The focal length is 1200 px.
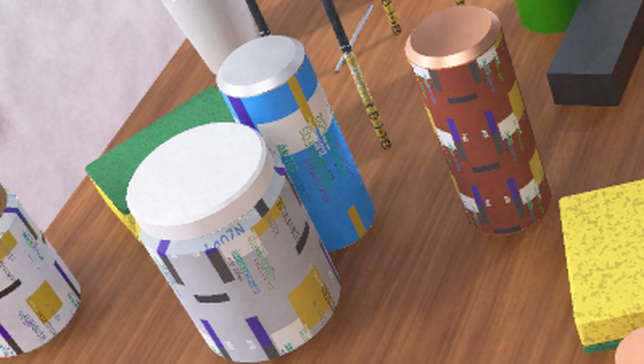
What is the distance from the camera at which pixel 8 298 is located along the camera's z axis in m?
0.742

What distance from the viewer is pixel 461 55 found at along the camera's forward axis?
620 mm

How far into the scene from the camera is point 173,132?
841 millimetres

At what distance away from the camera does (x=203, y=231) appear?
0.629 m

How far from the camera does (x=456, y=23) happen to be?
64.1cm

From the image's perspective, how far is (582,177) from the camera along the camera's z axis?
28.22 inches

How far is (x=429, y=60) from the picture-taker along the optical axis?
627 mm
